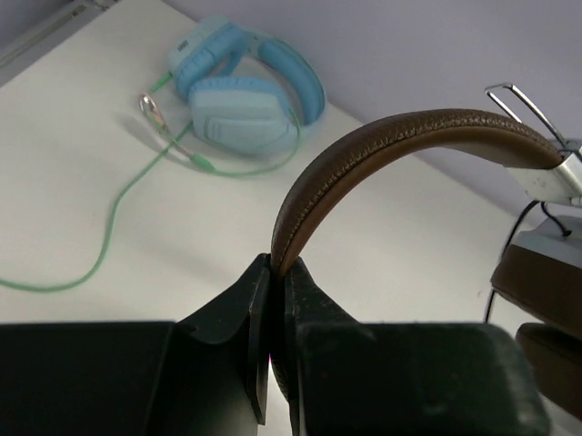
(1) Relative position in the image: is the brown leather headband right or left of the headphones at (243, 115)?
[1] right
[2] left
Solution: [1]
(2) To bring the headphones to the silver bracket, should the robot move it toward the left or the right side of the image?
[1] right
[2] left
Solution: [1]
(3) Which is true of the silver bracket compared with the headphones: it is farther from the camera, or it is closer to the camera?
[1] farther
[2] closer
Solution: [2]
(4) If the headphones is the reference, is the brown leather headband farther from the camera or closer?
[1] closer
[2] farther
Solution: [1]
